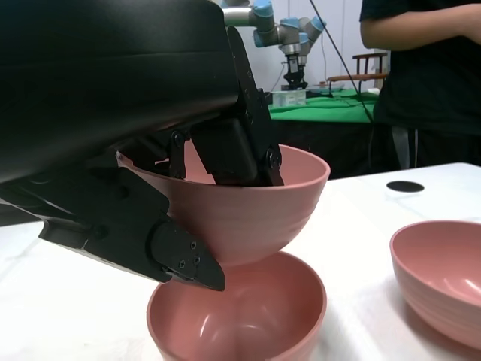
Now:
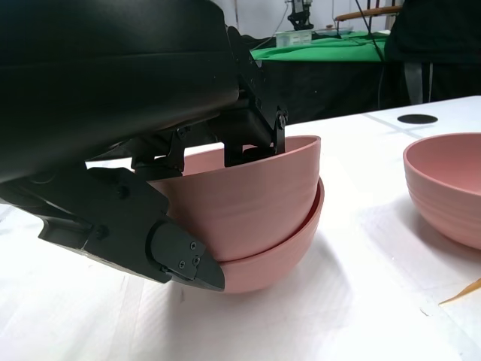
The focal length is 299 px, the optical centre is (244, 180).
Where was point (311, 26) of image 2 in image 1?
[305, 84]
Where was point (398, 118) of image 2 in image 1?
[387, 184]
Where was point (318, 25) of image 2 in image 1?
[312, 82]
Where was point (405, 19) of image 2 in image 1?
[391, 88]
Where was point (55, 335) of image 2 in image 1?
out of view
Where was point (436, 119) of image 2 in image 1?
[422, 187]
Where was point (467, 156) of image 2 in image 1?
[449, 243]
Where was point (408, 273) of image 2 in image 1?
out of view
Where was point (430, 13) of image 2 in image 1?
[413, 85]
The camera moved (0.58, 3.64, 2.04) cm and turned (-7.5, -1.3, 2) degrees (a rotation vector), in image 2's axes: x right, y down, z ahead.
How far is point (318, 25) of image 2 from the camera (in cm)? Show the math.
In image 1: (312, 82)
Lens distortion: small
Without the rotation = (312, 82) rotated by (7.5, 1.3, -2) degrees = (319, 33)
Shift in y = 33 − 25 = 8 px, too small to triangulate
Depth by eye ≈ 180.7 cm
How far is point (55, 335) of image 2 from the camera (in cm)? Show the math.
In image 1: out of view, so can't triangulate
Depth by eye ≈ 18.3 cm
